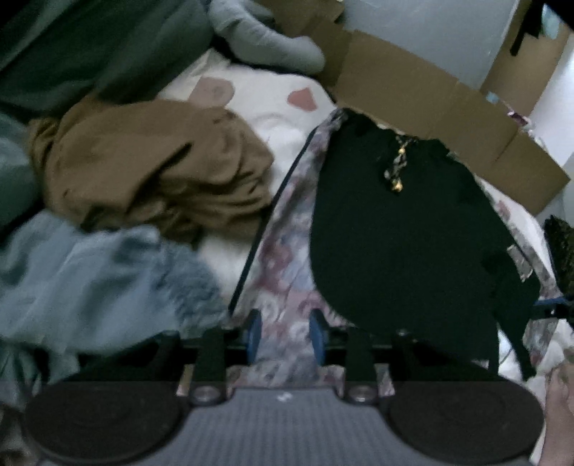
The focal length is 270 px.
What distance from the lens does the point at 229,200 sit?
0.254 metres

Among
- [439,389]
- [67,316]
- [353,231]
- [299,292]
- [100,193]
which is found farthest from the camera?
[353,231]

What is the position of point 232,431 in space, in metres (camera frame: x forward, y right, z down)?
(0.045, -0.011, 0.039)

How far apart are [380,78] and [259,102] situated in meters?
0.422

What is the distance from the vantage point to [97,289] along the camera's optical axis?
0.125 meters

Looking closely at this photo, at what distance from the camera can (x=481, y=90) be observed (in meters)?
0.512

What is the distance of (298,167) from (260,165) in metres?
0.052

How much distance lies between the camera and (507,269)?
372 mm

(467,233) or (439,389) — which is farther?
(467,233)

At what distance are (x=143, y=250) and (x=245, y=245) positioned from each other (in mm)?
129

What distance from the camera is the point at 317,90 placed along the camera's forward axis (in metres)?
0.493

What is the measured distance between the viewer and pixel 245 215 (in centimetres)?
26.8

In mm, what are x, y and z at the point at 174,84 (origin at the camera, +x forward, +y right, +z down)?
(390, -206, -307)

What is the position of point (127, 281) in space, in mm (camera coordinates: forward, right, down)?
(139, -96, 20)

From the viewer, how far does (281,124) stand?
0.425 m

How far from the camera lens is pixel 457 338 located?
26.5 centimetres

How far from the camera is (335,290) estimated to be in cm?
27.7

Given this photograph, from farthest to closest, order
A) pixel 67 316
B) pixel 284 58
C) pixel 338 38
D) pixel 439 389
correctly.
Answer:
pixel 338 38 → pixel 284 58 → pixel 67 316 → pixel 439 389

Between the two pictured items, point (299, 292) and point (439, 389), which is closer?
point (439, 389)

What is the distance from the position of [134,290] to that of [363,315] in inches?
8.64

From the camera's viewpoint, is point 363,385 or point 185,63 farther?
point 185,63

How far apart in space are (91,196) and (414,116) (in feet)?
2.536

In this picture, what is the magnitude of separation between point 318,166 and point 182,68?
33.3 centimetres
